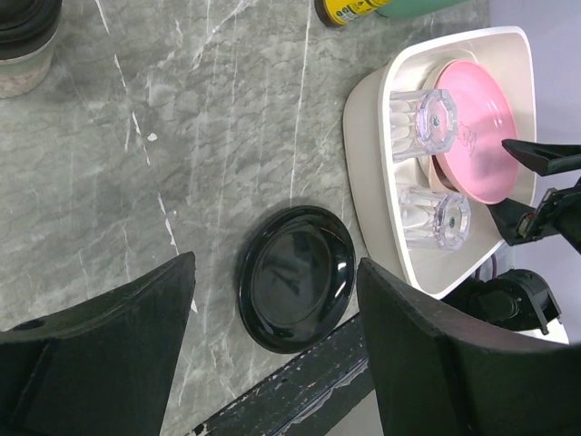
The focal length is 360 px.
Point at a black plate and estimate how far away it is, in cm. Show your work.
Location: (297, 267)
Edges: (294, 352), (299, 206)
Span in the image = √((299 − 294)² + (352 − 206)²) = 146 px
Physical span ≈ 14.8 cm
Depth = focal length × physical span / span in the image = 360 × 14.8 / 146 = 36.5 cm
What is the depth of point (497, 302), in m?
0.433
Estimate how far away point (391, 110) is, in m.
0.352
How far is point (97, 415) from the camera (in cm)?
7.7
